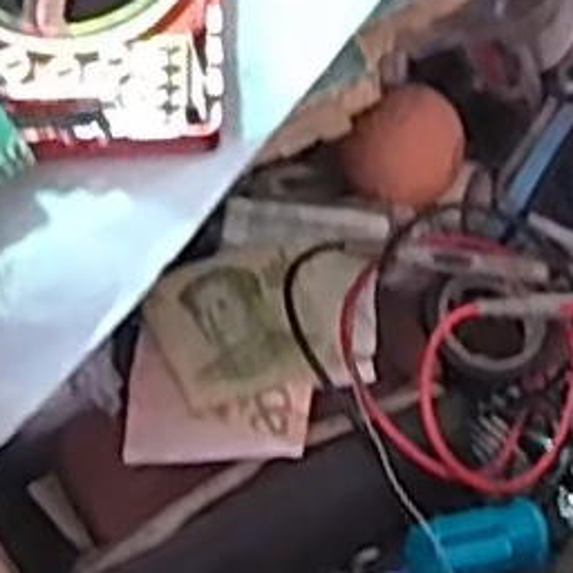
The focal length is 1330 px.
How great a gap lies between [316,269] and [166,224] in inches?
5.51

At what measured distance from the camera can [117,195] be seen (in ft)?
1.233

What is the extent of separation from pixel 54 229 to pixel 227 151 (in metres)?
0.053

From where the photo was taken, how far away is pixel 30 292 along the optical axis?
37.0 cm

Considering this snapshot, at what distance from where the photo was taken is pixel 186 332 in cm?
49.3

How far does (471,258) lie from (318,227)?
0.061m

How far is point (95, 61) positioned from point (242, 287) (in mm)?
140

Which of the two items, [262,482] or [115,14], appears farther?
[262,482]

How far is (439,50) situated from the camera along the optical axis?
56.6 centimetres

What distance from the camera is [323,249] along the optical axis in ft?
1.666

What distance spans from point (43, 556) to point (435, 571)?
0.516 ft

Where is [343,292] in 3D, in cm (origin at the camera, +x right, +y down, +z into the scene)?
(2.2, 0.2, 50.7)

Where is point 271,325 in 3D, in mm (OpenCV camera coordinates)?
(-5, 15, 500)

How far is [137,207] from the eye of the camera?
376 millimetres

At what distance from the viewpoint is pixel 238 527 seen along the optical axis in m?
0.456

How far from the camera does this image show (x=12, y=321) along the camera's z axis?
0.370m

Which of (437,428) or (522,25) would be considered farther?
(522,25)

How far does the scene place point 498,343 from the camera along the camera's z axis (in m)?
0.547

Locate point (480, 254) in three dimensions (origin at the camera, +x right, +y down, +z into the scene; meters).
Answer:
(0.077, -0.013, 0.530)

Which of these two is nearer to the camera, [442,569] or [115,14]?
[115,14]

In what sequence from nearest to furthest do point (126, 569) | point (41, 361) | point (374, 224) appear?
point (41, 361) → point (126, 569) → point (374, 224)

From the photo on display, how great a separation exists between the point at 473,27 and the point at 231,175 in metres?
0.225

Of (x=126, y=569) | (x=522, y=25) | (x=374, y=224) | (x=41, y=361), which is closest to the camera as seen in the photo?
(x=41, y=361)
